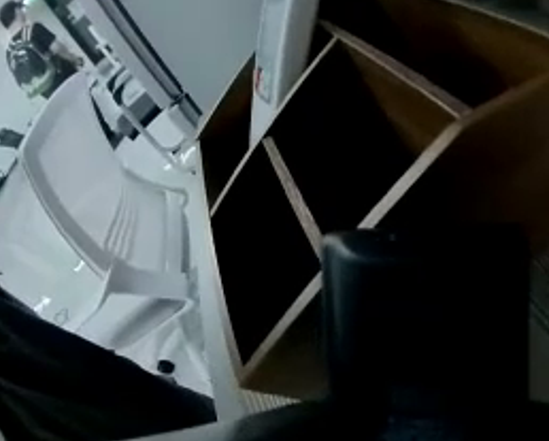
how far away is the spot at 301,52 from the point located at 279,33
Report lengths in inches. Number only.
0.6
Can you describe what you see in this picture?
A tilted view shows a wooden organizer with open compartments holding a white object, next to a white plastic chair, with a dark object in the foreground and a person in the background.
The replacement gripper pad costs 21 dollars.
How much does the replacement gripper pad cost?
21 dollars
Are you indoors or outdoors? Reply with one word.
Indoors
